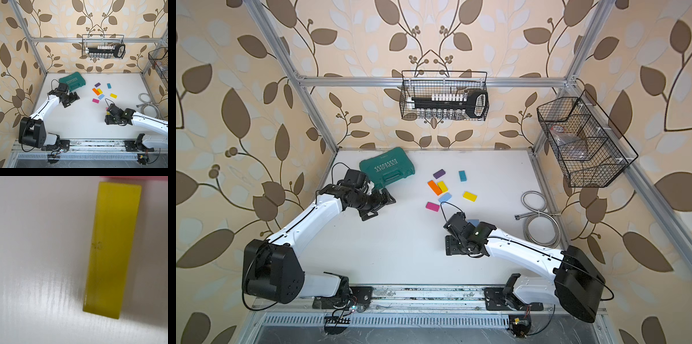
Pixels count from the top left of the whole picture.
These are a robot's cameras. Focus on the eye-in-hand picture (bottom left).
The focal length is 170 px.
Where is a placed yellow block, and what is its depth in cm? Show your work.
Pixel: (112, 248)
Edges: (90, 246), (130, 252)
Apparent span = sqrt((130 - 90)**2 + (252 - 246)**2) = 40 px
True span ~ 2.9 cm
Depth = focal length * true span / apparent span = 170 * 2.9 / 40 = 12.3 cm
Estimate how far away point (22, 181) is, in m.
0.136
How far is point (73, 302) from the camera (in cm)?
14.6
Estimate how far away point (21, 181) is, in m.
0.136
